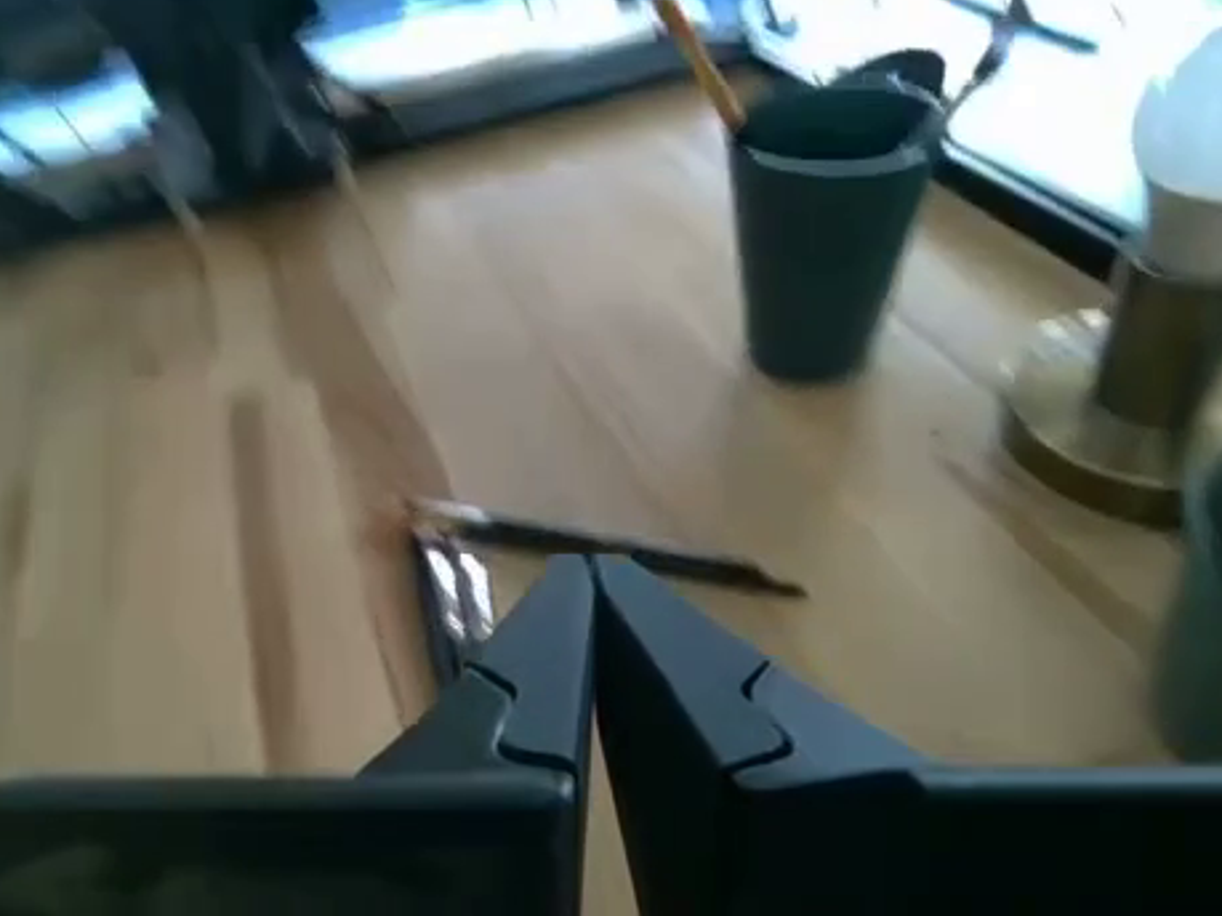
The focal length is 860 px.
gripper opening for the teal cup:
6.2 centimeters
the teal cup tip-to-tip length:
11.9 centimeters
